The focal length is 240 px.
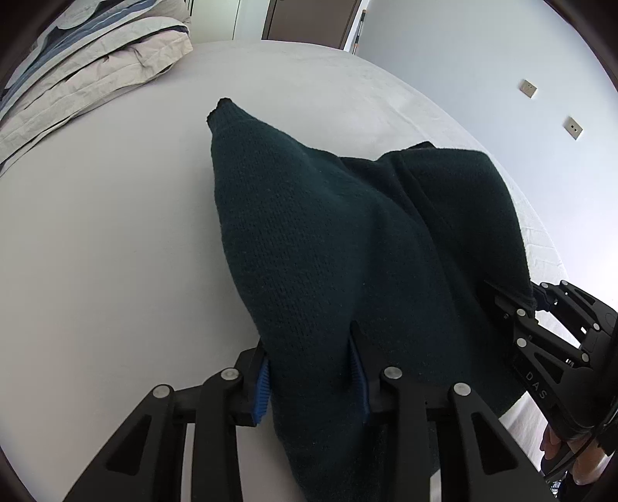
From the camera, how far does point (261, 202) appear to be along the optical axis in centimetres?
11.2

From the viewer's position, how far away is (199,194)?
0.193m

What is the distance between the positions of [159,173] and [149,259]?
0.350 feet

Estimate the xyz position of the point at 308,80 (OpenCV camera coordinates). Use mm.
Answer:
(-5, -425, 415)

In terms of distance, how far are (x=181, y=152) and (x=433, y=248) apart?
27.5 cm

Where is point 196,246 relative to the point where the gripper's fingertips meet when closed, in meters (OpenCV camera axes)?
(-0.088, -0.051, 0.038)

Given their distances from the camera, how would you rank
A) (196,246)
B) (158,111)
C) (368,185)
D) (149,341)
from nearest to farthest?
(149,341) < (196,246) < (368,185) < (158,111)

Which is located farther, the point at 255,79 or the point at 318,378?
the point at 255,79

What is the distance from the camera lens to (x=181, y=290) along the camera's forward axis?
0.149 meters

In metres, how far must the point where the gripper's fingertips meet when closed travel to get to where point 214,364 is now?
0.066

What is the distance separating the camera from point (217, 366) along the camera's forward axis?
0.431 ft

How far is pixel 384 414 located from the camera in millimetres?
64

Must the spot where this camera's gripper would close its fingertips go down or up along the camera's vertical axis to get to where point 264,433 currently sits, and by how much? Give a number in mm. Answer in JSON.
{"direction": "down", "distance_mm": 65}

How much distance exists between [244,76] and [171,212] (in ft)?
1.379

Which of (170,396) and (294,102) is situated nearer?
(170,396)

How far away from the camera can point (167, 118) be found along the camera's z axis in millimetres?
251

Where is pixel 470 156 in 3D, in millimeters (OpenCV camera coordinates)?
(152, -106, 169)

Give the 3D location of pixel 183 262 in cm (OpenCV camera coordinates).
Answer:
(-9.5, -0.3, 16.0)

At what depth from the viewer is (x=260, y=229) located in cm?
10.9

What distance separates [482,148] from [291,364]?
2.337 ft

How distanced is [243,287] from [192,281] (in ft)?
0.239

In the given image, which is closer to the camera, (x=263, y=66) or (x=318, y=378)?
(x=318, y=378)

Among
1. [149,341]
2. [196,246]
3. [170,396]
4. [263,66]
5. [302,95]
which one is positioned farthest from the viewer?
[263,66]

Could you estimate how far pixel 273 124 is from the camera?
0.278 m

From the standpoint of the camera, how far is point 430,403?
62 millimetres

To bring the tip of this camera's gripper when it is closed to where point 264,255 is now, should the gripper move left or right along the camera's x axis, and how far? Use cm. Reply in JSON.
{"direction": "left", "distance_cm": 2.0}

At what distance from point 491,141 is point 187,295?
50.65 inches
